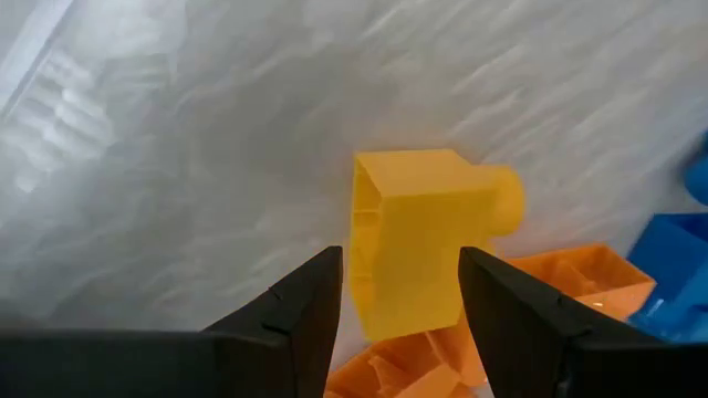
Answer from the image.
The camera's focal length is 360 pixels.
I'm wondering whether the yellow block at (x=434, y=203) is less wide than 8 cm. Format: JSON

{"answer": true}

From where this photo was taken, how far away is the blue block at (x=669, y=252)? Answer in cm. A rough figure will do. Format: JSON

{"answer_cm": 18}

From the camera, how far is the yellow block at (x=434, y=203)? Answer in cm. A rough figure will do. Format: JSON

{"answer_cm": 11}

